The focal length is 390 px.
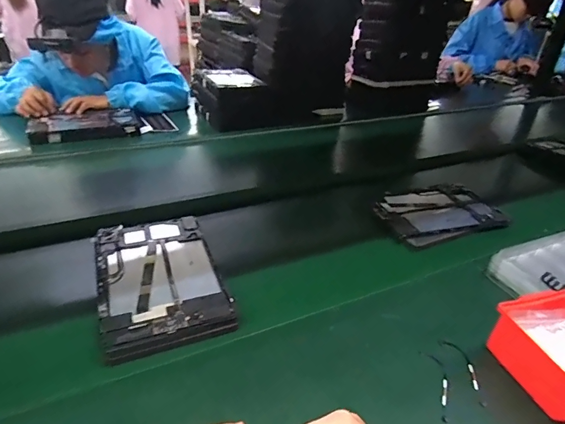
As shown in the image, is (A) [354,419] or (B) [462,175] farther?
(B) [462,175]

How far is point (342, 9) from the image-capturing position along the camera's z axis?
1118 mm

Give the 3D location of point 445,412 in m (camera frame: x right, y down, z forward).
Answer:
(0.169, 0.208, 0.405)

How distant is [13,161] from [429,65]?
1.210 metres

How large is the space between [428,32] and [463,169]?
436mm

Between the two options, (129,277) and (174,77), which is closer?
(129,277)

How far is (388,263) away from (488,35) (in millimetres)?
1648

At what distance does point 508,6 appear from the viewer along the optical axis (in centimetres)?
171.0

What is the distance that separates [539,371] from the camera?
40.3 cm

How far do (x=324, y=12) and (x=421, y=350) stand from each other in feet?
3.155

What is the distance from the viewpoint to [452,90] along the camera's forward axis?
62.14 inches

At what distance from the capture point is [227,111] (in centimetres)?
108.2

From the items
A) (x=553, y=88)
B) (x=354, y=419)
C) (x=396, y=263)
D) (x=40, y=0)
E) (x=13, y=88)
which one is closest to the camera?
(x=354, y=419)

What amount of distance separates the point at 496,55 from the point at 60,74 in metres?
1.832

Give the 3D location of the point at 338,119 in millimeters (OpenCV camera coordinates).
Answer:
(181, -300, 1267)

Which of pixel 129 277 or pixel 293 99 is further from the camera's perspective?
pixel 293 99

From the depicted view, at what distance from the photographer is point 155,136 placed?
1.022 m

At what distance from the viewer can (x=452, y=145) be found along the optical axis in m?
1.639

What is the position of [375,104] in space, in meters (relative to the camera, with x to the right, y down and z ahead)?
(0.329, -0.381, 1.388)

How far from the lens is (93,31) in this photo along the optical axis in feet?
3.322

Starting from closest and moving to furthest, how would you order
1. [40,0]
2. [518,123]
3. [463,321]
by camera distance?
[463,321] → [40,0] → [518,123]

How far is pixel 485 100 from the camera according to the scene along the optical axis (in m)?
1.595

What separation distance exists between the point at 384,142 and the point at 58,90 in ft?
3.316
